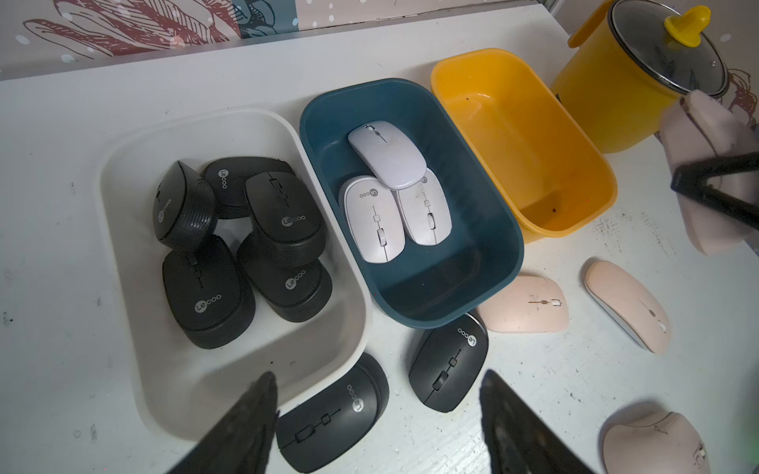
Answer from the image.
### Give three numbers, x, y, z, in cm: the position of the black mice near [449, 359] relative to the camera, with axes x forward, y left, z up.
(24.7, -6.7, -11.1)

